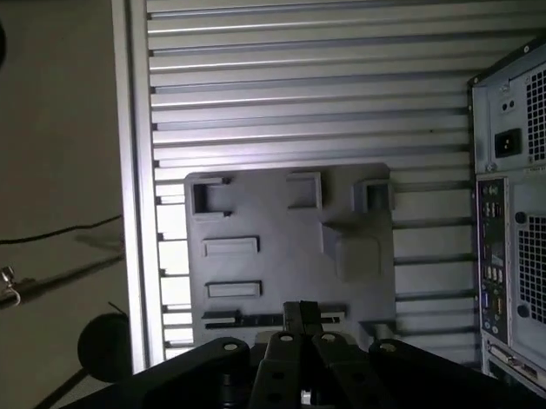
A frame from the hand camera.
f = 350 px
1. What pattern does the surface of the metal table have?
It has a pattern of parallel ridges and grooves running across it.
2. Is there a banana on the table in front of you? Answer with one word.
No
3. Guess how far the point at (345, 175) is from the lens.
Relative to the camera, the point at (345, 175) sits at a depth of 36.1 centimeters.
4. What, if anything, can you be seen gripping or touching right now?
It's hard to tell, because the black gripper is in front of the lower part of the grey tray and hides whatever may be at its tips.
